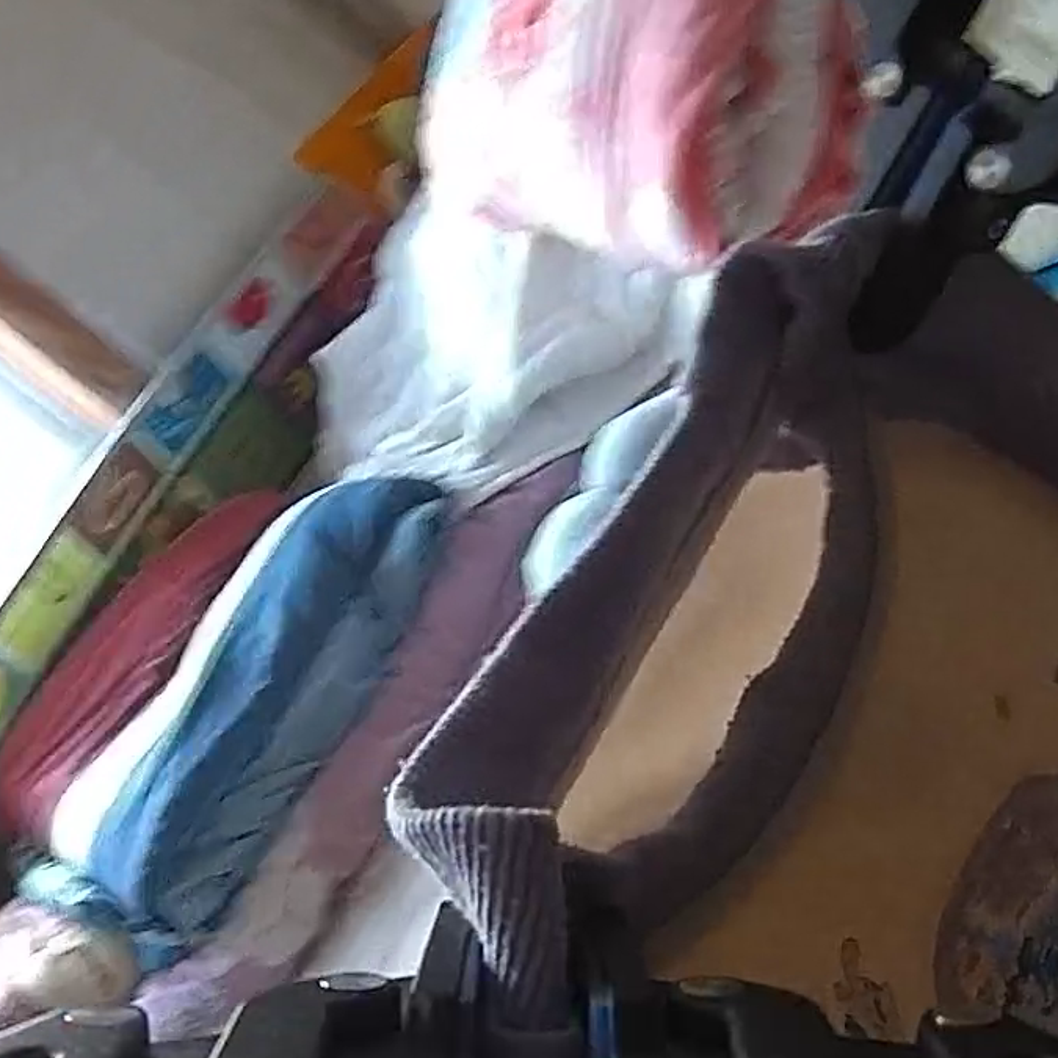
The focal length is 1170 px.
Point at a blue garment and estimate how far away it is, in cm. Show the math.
Position in the image: (268, 688)
Endpoints: (124, 930), (409, 478)
Span in pixels = √((409 − 124)² + (930 − 478)²) = 534 px
Real span ≈ 56.2 cm
Distance from the camera = focal length × real span / span in pixels = 1170 × 56.2 / 534 = 123.1 cm
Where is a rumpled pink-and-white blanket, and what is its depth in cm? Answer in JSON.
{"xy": [676, 14], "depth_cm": 80.3}
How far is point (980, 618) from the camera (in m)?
0.19
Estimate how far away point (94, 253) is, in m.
1.52
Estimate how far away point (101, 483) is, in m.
1.48
